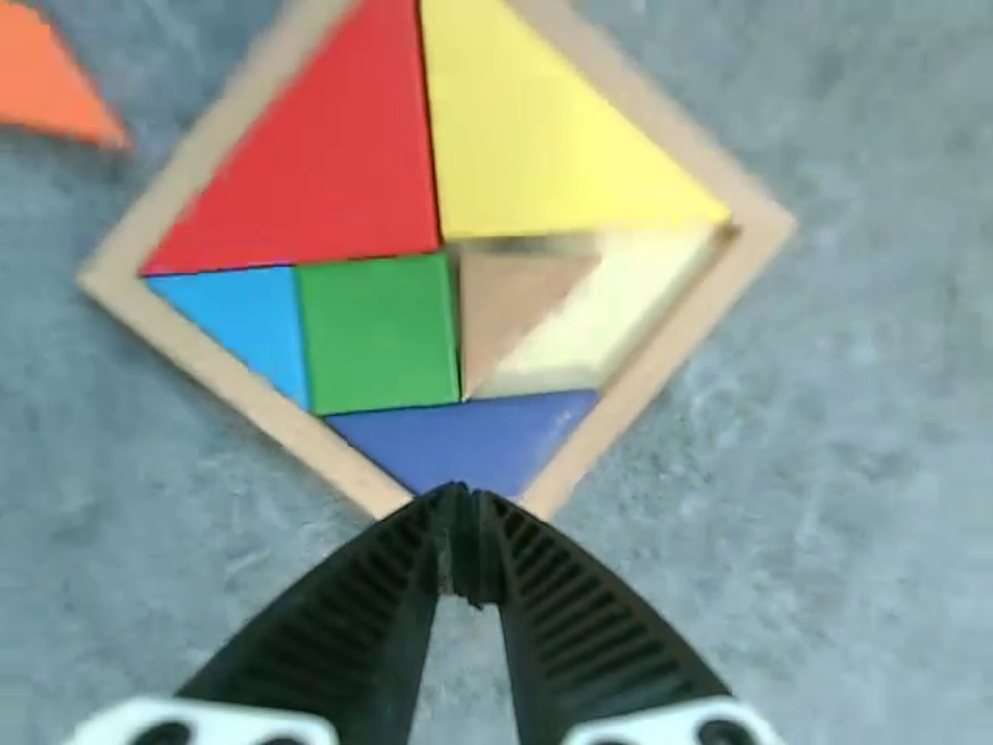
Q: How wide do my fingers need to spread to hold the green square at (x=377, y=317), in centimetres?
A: 3.4
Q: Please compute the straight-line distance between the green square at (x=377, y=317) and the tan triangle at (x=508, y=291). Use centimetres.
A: 3.1
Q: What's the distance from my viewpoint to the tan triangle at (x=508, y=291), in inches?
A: 6.4
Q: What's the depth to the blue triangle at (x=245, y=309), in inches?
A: 6.3
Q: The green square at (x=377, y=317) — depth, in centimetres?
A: 16.1
